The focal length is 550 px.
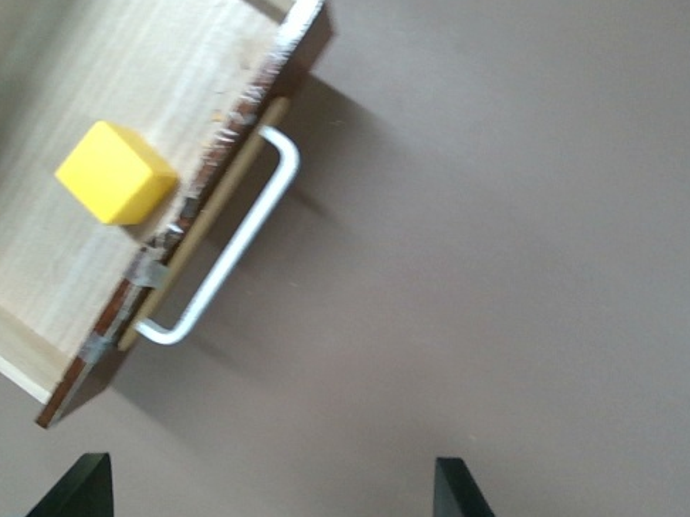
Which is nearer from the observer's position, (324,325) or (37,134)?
(37,134)

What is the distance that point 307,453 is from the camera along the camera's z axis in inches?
20.02

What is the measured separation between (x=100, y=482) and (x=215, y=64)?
313 millimetres

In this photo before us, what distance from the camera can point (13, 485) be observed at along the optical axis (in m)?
0.554

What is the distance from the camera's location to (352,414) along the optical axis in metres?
0.500

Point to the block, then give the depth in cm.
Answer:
(115, 175), 34.5 cm

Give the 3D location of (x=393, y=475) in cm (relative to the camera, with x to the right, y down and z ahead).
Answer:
(4.4, 19.7, 49.8)

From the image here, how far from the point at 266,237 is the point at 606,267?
0.292m

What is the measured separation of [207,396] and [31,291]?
0.618 feet

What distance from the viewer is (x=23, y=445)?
54.9 cm

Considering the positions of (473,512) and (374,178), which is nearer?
(473,512)

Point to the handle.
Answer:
[233, 240]

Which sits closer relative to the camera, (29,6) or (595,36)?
(29,6)

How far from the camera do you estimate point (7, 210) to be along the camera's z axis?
40.5 centimetres

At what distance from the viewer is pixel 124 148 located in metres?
0.343

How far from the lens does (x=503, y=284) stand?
1.562 ft

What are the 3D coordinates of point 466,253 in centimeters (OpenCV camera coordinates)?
(10.3, -0.4, 47.8)

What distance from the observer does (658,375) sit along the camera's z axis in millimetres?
463

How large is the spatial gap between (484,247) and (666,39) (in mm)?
214
